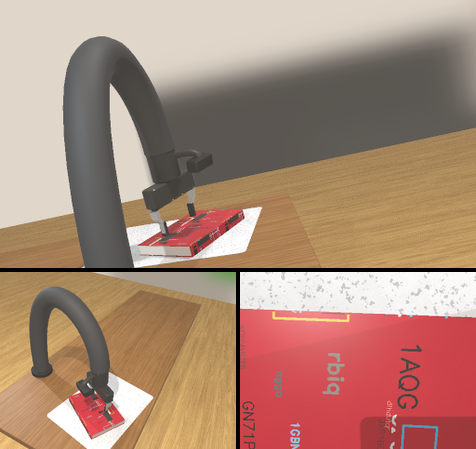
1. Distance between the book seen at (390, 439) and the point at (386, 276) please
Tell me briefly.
roughly 8.2cm
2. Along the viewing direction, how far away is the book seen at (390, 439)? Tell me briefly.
Maybe 11.7cm.
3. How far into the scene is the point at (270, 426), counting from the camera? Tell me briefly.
11.9cm from the camera.
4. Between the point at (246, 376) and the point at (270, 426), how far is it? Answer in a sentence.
That's roughly 2.6cm.
